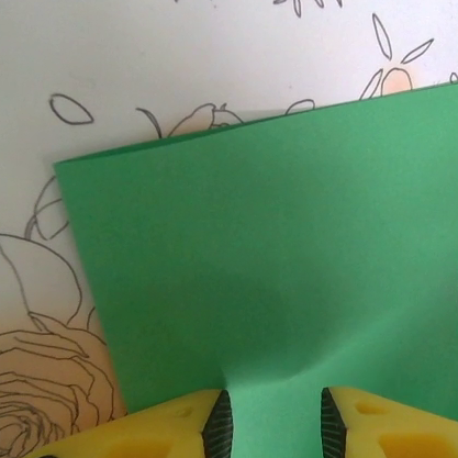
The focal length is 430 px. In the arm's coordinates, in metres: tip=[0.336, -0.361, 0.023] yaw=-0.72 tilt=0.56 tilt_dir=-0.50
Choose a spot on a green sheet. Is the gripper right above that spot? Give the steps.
Green sheet: at (270, 259)
Spot straight below the gripper: (262, 392)
Offset right in the picture ~ 0.002 m
Offset up in the picture ~ 0.032 m
Picture right, in the arm's axes = (cos(yaw), sin(yaw)) = (cos(-0.72), sin(-0.72)) = (0.752, -0.659)
Picture up, in the arm's axes = (-sin(yaw), cos(yaw)) = (0.659, 0.752)
Move = offset right * picture right + offset up * picture up = 0.002 * (0.752, -0.659) + 0.032 * (0.659, 0.752) = (0.023, 0.023) m
Goal = tip + move = (0.336, -0.361) + (0.023, 0.023) = (0.359, -0.338) m
Length of the move = sqrt(0.023**2 + 0.023**2) = 0.033 m
Lined up (within 0.02 m)? 0.033 >= 0.02, so no
